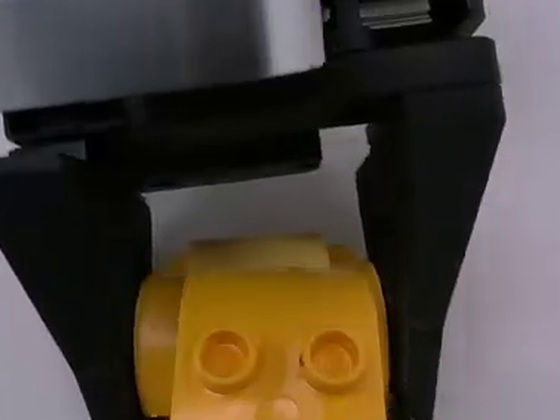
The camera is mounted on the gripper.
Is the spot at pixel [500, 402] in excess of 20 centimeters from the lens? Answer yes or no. no
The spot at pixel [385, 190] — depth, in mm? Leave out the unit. 127
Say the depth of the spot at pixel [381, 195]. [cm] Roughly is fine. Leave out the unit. 13
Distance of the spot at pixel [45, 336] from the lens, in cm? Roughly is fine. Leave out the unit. 16
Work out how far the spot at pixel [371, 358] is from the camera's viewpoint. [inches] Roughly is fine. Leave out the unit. 4
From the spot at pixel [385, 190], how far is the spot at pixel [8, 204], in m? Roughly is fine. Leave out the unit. 0.08
